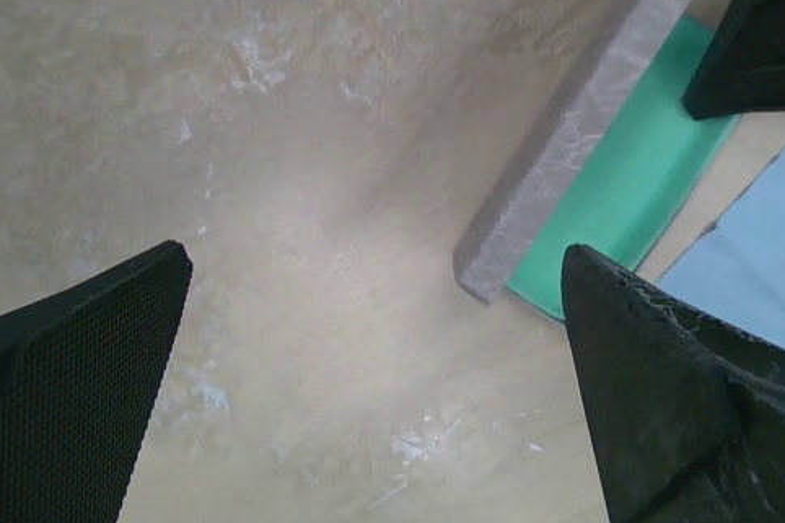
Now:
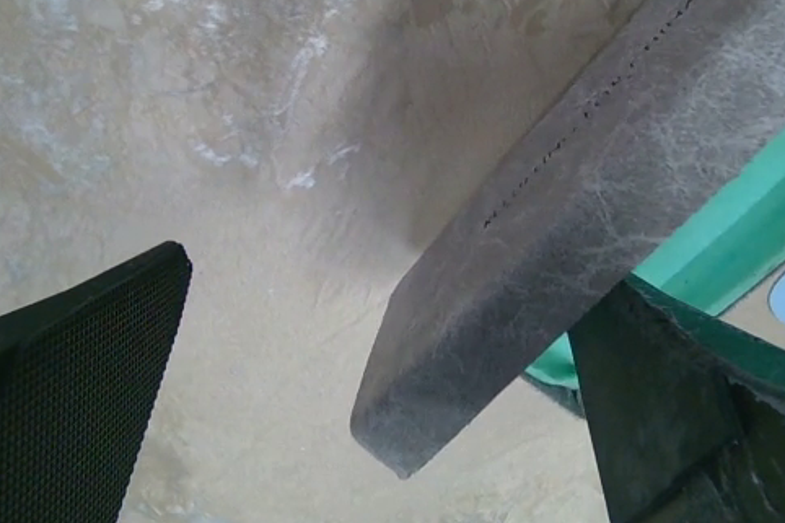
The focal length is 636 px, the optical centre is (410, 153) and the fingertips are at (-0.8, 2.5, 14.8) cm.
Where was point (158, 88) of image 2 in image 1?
[335, 43]
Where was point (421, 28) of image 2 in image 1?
[491, 54]
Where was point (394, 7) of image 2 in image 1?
[481, 39]
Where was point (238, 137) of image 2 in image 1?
[368, 85]
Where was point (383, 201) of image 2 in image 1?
[438, 149]
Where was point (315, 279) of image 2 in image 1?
[376, 193]
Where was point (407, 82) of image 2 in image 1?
[475, 81]
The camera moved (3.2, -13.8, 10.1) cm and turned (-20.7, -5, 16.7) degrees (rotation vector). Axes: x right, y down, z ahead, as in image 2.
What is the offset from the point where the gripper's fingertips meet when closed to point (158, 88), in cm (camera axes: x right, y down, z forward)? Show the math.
In image 1: (335, 43)
Lens distortion: small
With the camera's turn undone = (335, 43) rotated by (20.7, 5, -16.7) degrees = (316, -193)
Shift in y = -193 - 88 = -281 px
Pixels from centre = -193 - 153 = -346 px
Depth = (focal length * move down - pixels from centre * move ahead) / shift = (636 * (-13.8) - (-346) * 10.1) / (-281) = (-8776.8 - (-3494.6)) / (-281) = -5282.2 / (-281) = 18.8 cm
Right of the camera = (x - centre x) * depth / focal length = (158 - 410) * 18.8 / 636 = -7.4 cm
Down from the camera = (y - centre y) * depth / focal length = (88 - 153) * 18.8 / 636 = -1.9 cm
Offset = (right, down, depth) - fingertips = (-7.4, -1.9, 18.8) - (-0.8, 2.5, 14.8) = (-6.6, -4.4, 4.0) cm
Between the fingers? no
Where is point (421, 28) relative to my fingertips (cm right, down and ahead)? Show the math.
In image 1: (491, 54)
Lens distortion: small
With the camera's turn undone = (491, 54) rotated by (20.7, 5, -16.7) degrees = (490, -240)
Shift in y = -240 - 28 = -268 px
Pixels from centre = -240 - 153 = -393 px
Depth = (focal length * move down - pixels from centre * move ahead) / shift = (636 * (-13.8) - (-393) * 10.1) / (-268) = (-8776.8 - (-3969.3)) / (-268) = -4807.5 / (-268) = 17.9 cm
Right of the camera = (x - centre x) * depth / focal length = (421 - 410) * 17.9 / 636 = 0.3 cm
Down from the camera = (y - centre y) * depth / focal length = (28 - 153) * 17.9 / 636 = -3.5 cm
Offset = (right, down, depth) - fingertips = (0.3, -3.5, 17.9) - (-0.8, 2.5, 14.8) = (1.1, -6.0, 3.1) cm
Between the fingers? no
